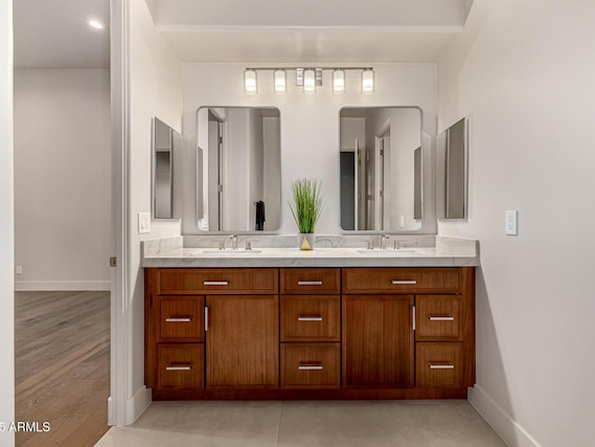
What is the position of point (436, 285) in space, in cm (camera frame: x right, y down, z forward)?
(79, 35, 223)

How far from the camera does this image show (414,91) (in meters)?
2.89

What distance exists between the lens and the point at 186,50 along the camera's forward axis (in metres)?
2.70

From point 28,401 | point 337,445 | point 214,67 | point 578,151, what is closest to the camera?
point 578,151

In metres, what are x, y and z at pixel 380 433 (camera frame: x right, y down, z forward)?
(0.41, 1.05, 1.96)

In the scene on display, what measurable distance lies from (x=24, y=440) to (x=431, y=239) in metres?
2.64

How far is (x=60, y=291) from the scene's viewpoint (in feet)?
16.4

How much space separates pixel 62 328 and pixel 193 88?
2.45 m

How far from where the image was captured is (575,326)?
1.38 meters

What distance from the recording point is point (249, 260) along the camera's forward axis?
7.35 feet

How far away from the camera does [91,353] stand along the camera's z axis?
304cm

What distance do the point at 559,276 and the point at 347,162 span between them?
1.70 meters

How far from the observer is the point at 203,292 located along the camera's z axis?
2.25 metres

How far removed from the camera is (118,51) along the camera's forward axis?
2039mm

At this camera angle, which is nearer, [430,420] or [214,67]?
[430,420]

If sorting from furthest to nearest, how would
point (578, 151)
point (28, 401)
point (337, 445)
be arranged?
point (28, 401)
point (337, 445)
point (578, 151)

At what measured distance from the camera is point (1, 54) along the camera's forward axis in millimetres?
1153

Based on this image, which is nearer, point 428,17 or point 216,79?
point 428,17

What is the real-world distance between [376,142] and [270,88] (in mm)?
880

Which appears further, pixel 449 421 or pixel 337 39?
pixel 337 39

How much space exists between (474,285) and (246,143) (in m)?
1.82

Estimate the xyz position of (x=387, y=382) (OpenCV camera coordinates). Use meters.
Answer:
(0.51, 0.90, 2.22)

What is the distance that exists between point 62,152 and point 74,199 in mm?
598
